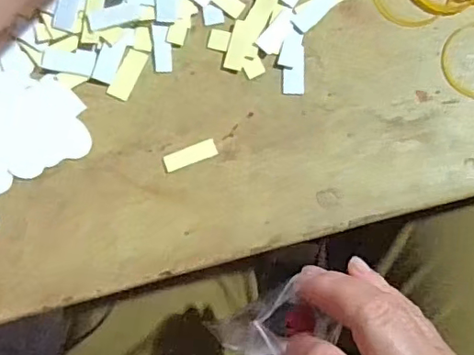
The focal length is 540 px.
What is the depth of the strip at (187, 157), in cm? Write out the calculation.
Edges: (163, 165), (216, 145)
Real size: about 3.0 cm
Size in the image = sqrt((216 - 163)^2 + (165 - 145)^2) = 57 px
Distance = focal length * real size / size in the image = 540 * 3.0 / 57 = 28.4 cm
